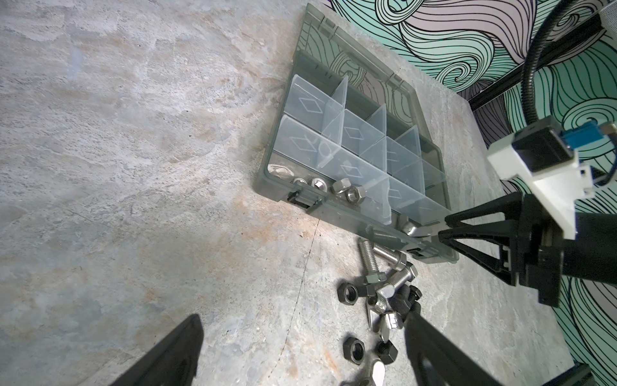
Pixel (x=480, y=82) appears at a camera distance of 28.0in.
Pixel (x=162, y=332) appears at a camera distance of 6.5in.
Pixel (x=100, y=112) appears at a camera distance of 7.7in.
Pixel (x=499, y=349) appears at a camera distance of 14.1in.
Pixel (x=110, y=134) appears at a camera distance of 7.6in.
